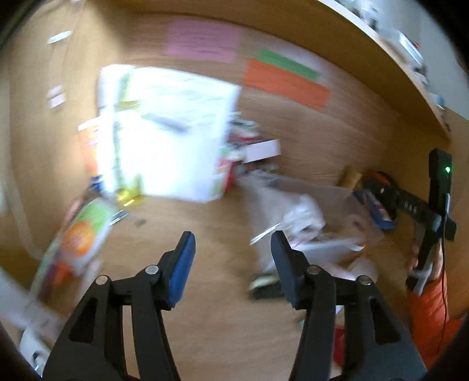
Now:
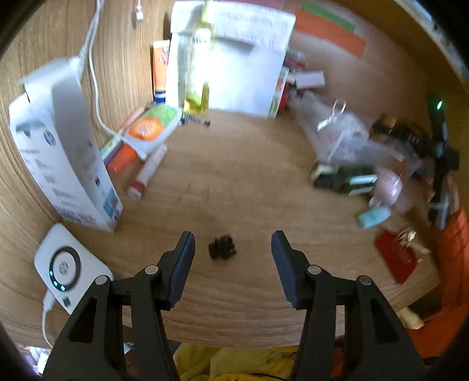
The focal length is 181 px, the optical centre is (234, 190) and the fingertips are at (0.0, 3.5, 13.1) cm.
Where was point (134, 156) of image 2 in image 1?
[68, 275]
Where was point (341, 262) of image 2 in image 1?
[274, 373]
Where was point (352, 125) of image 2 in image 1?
[302, 219]
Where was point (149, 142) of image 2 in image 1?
[83, 255]
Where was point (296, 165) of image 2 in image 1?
[233, 273]
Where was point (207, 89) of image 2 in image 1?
[140, 179]
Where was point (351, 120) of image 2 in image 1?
[302, 213]
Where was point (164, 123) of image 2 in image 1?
[96, 228]
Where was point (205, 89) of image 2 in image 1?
[138, 180]
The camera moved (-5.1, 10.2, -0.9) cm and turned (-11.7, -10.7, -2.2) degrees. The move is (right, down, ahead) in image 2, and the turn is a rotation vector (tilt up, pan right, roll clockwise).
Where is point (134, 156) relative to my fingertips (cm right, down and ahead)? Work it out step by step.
In image 1: (68, 275)
Lens distortion: too large to triangulate
Estimated depth ≈ 19.4 cm
Right of the camera ≈ -12.2 cm
Down from the camera ≈ -4.1 cm
Offset = (right, down, depth) − fingertips = (-12.2, -4.1, 19.4) − (0.0, 3.5, 13.1) = (-12.2, -7.6, 6.3) cm
Would closing now pinch that exact spot? no
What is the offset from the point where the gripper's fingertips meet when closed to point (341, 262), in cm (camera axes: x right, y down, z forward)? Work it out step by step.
In image 1: (274, 373)
Lens distortion: too large to triangulate
Estimated depth ≈ 15.5 cm
Right of the camera ≈ 11.3 cm
Down from the camera ≈ 7.6 cm
Offset = (right, down, depth) − fingertips = (11.3, 7.6, 15.5) − (0.0, 3.5, 13.1) = (11.3, 4.1, 2.4) cm
Would closing now pinch that exact spot? no
